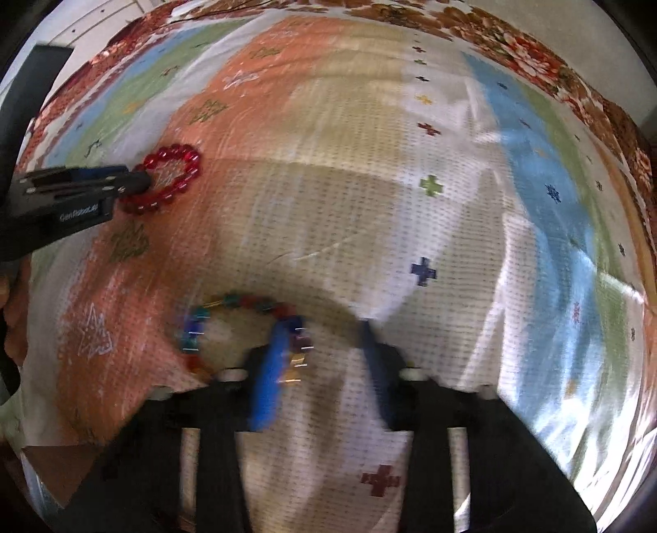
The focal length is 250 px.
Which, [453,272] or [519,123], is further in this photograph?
[519,123]

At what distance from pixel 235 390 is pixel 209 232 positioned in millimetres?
97

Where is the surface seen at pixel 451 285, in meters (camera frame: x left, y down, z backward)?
(-0.066, 0.009, -0.124)

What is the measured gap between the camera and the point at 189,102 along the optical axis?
7.20 inches

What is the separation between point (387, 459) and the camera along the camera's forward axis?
0.095 metres

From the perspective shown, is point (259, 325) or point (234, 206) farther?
point (234, 206)

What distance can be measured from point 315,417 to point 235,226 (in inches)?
4.33

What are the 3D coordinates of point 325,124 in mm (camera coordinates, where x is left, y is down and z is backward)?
(2, -107, -165)

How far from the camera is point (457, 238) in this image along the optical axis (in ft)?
0.437

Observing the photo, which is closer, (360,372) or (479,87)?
(360,372)

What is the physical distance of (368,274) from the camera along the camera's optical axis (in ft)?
0.415

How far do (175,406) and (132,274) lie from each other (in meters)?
0.106

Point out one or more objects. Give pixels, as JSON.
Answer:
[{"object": "red bead bracelet", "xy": [180, 151]}, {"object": "multicolour bead bracelet", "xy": [242, 301]}]

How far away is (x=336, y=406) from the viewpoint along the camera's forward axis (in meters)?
0.106

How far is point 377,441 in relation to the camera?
99mm

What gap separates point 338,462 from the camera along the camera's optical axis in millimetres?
95

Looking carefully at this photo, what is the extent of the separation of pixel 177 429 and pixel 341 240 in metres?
0.113

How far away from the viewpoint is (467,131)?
17.4cm
